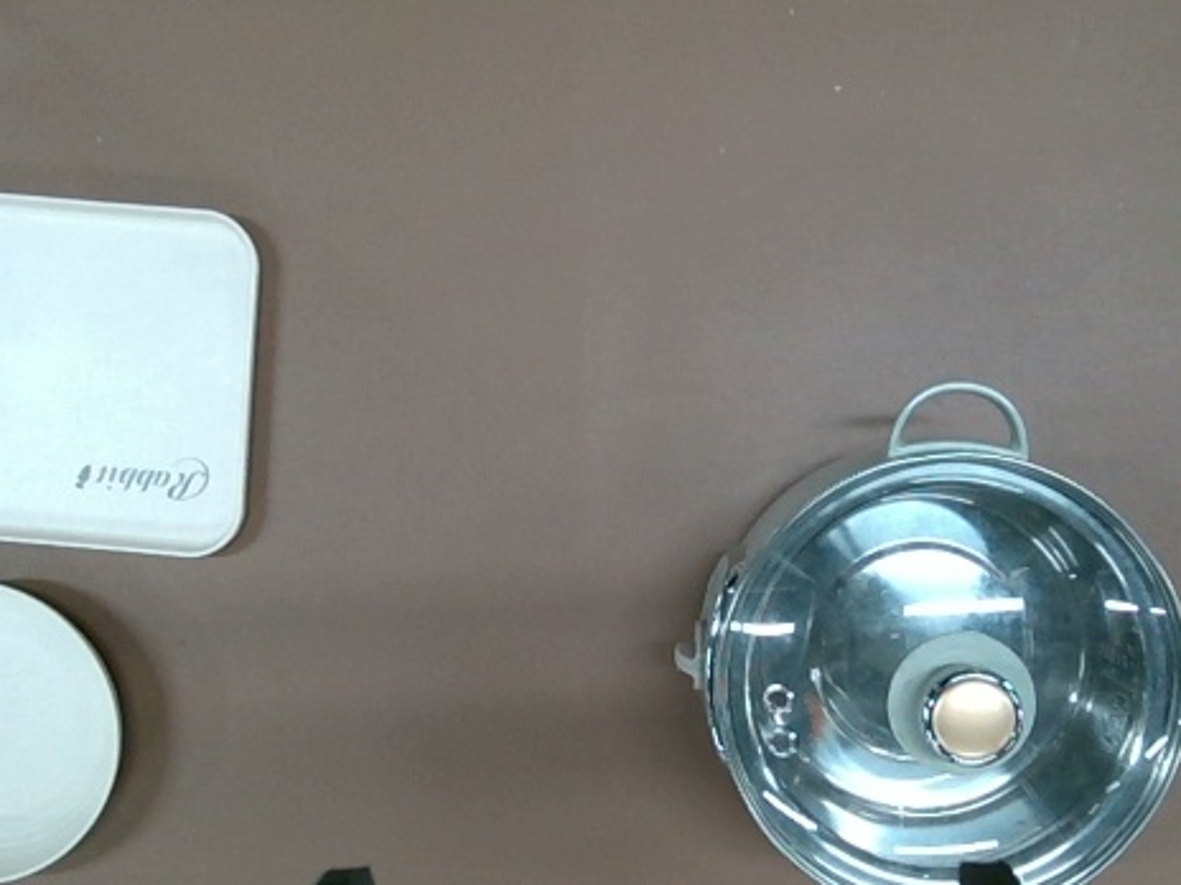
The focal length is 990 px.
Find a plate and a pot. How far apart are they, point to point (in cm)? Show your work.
Plate: at (19, 733), depth ≈ 63.8 cm
Pot: at (940, 652), depth ≈ 47.3 cm
Difference in the image plane ≈ 57.2 cm
Depth difference = 63.8 - 47.3 = 16.5 cm
Total distance = √(difference in the image plane² + depth difference²) = √(57.2² + 16.5²) = 59.5 cm
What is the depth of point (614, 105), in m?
0.618
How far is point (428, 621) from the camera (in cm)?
63.8
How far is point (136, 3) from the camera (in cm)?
62.0
